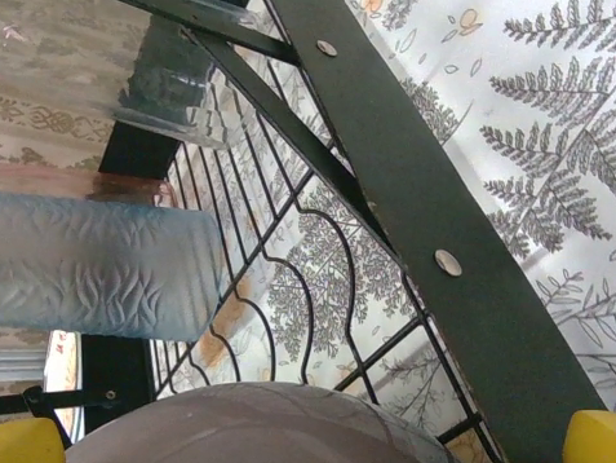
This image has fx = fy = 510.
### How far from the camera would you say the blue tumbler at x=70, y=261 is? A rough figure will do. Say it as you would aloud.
Two hundred fifty-six millimetres.

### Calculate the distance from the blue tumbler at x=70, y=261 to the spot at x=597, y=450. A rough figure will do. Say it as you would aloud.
Two hundred forty-three millimetres.

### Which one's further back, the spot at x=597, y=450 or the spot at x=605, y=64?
The spot at x=605, y=64.

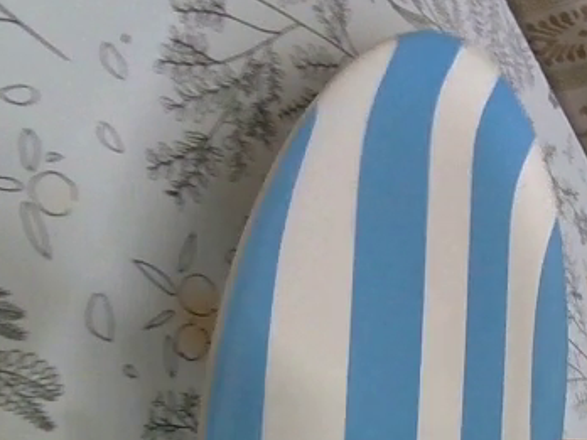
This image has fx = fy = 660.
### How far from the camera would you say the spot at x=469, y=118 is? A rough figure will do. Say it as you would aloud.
One hundred ninety-three millimetres.

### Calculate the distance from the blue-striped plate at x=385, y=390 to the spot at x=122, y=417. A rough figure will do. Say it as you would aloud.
Sixty-five millimetres.

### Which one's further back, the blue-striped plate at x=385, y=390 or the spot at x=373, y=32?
The spot at x=373, y=32.

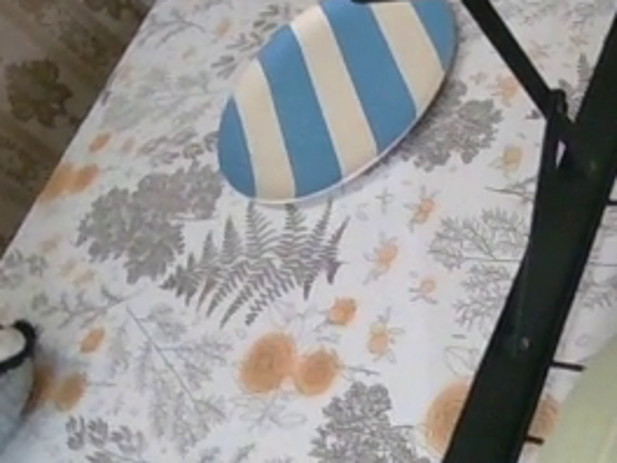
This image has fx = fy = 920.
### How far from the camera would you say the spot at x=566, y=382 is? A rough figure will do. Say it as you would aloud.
Four hundred thirty-three millimetres.

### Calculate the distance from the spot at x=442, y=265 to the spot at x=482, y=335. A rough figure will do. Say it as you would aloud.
Fifty-eight millimetres.

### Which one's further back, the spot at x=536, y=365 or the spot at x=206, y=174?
The spot at x=206, y=174.

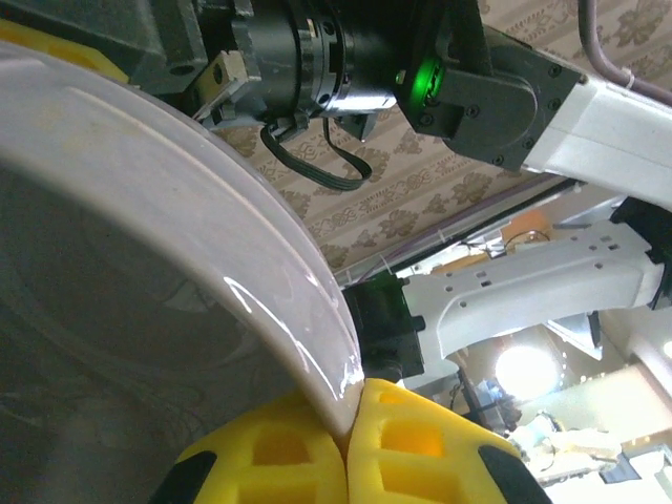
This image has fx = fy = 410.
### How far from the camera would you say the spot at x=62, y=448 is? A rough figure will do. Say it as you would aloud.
One hundred thirty-four millimetres.

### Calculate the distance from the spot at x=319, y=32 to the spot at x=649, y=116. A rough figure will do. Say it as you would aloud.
One hundred ninety-eight millimetres.

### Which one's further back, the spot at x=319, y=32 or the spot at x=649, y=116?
The spot at x=649, y=116.

